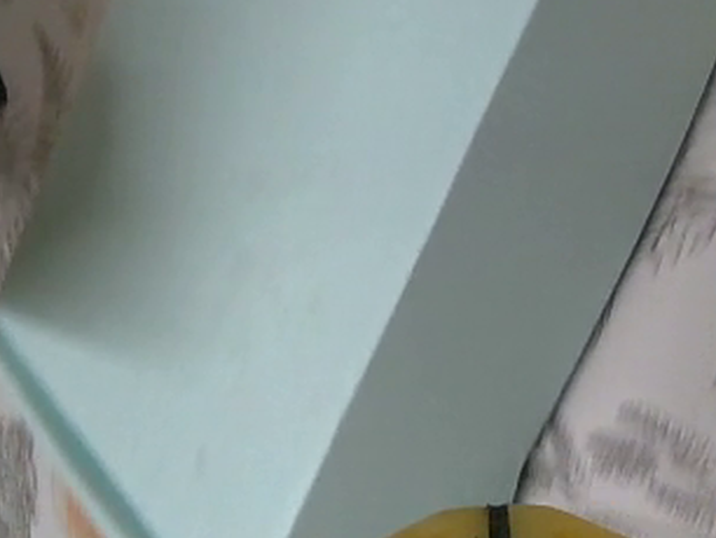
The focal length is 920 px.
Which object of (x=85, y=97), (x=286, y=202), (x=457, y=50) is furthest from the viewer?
(x=85, y=97)

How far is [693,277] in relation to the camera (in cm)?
14.3

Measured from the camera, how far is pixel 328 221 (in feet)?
0.463

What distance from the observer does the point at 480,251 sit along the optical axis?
13.3cm

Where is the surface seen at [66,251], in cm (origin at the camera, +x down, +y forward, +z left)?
(-0.4, 19.2, 5.8)

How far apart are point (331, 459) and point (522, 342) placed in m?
0.035

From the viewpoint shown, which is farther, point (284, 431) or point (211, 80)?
point (211, 80)

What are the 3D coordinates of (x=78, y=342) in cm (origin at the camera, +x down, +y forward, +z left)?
(1.4, 18.6, 5.3)

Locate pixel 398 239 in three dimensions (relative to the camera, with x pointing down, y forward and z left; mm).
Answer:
(-4, 131, -6)

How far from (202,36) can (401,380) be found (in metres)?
0.075

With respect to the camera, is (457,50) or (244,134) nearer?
(457,50)

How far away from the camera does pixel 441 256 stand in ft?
0.425

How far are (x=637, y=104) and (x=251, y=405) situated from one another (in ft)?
0.252

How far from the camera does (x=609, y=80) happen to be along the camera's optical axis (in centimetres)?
13.1

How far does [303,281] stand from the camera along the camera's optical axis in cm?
14.4

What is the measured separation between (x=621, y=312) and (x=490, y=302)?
0.089 ft

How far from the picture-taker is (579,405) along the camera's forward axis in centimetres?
15.5

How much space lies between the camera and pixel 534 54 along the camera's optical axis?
4.79 inches

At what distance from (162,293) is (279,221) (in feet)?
0.104

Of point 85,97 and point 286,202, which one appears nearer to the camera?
point 286,202

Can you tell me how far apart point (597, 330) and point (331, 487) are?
0.169 feet

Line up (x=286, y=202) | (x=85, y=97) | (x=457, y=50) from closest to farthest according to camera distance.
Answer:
(x=457, y=50) → (x=286, y=202) → (x=85, y=97)

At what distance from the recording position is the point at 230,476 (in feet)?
0.498
